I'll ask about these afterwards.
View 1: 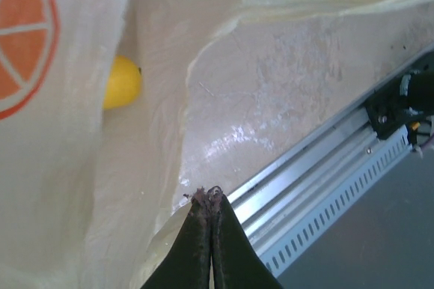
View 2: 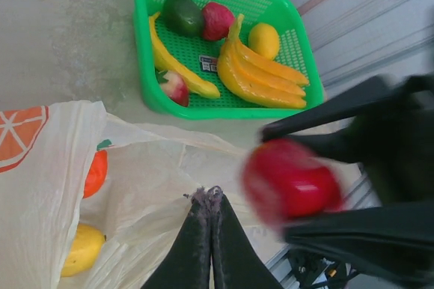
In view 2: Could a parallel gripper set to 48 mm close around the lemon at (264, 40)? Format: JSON {"result": false}
